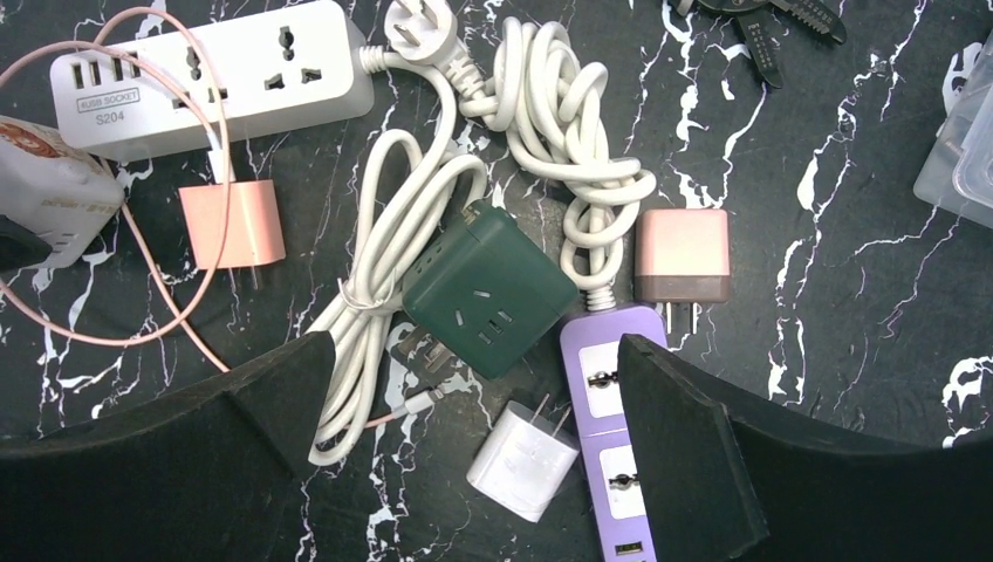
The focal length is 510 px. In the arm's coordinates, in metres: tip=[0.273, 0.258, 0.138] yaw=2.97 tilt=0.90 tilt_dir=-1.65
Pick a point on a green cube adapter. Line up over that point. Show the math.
Green cube adapter: at (491, 293)
Spot straight below the gripper: (495, 331)
Gap right in the picture ≈ -0.002 m
Gap up in the picture ≈ 0.016 m
Picture right, in the arm's axes = (cos(yaw), sin(yaw)) = (cos(2.97), sin(2.97)) = (-0.985, 0.171)
Picture up, in the arm's axes = (-sin(yaw), cos(yaw)) = (-0.171, -0.985)
Move = gap right · picture right + gap up · picture up = -0.002 · (-0.985, 0.171) + 0.016 · (-0.171, -0.985) = (-0.001, -0.016) m
New position = tip + move = (0.273, 0.258) + (-0.001, -0.016) = (0.272, 0.242) m
Length of the move = √((-0.001)² + (-0.016)²) = 0.016 m
Lined up before moving (within 0.02 m)? 0.016 < 0.02, so yes
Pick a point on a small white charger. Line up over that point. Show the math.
Small white charger: at (528, 451)
Spot straight below the gripper: (495, 331)
Gap right in the picture ≈ 0.012 m
Gap up in the picture ≈ -0.061 m
Picture right, in the arm's axes = (cos(yaw), sin(yaw)) = (cos(2.97), sin(2.97)) = (-0.985, 0.171)
Picture up, in the arm's axes = (-sin(yaw), cos(yaw)) = (-0.171, -0.985)
Move = gap right · picture right + gap up · picture up = 0.012 · (-0.985, 0.171) + (-0.061) · (-0.171, -0.985) = (-0.001, 0.062) m
New position = tip + move = (0.273, 0.258) + (-0.001, 0.062) = (0.272, 0.320) m
Length of the move = √((-0.001)² + 0.062²) = 0.062 m
Lined up before moving (within 0.02 m)? 0.062 ≥ 0.02, so no
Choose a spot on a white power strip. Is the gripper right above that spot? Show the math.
White power strip: at (294, 82)
Spot straight below the gripper: (495, 331)
Gap right in the picture ≈ -0.101 m
Gap up in the picture ≈ 0.121 m
Picture right, in the arm's axes = (cos(yaw), sin(yaw)) = (cos(2.97), sin(2.97)) = (-0.985, 0.171)
Picture up, in the arm's axes = (-sin(yaw), cos(yaw)) = (-0.171, -0.985)
Move = gap right · picture right + gap up · picture up = -0.101 · (-0.985, 0.171) + 0.121 · (-0.171, -0.985) = (0.079, -0.136) m
New position = tip + move = (0.273, 0.258) + (0.079, -0.136) = (0.352, 0.122) m
Length of the move = √(0.079² + (-0.136)²) = 0.157 m
Lined up (within 0.02 m)? 0.157 ≥ 0.02, so no
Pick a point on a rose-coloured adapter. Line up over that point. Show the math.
Rose-coloured adapter: at (684, 245)
Spot straight below the gripper: (495, 331)
Gap right in the picture ≈ 0.086 m
Gap up in the picture ≈ 0.037 m
Picture right, in the arm's axes = (cos(yaw), sin(yaw)) = (cos(2.97), sin(2.97)) = (-0.985, 0.171)
Picture up, in the arm's axes = (-sin(yaw), cos(yaw)) = (-0.171, -0.985)
Move = gap right · picture right + gap up · picture up = 0.086 · (-0.985, 0.171) + 0.037 · (-0.171, -0.985) = (-0.091, -0.022) m
New position = tip + move = (0.273, 0.258) + (-0.091, -0.022) = (0.182, 0.236) m
Length of the move = √((-0.091)² + (-0.022)²) = 0.094 m
Lined up before moving (within 0.02 m)? 0.094 ≥ 0.02, so no
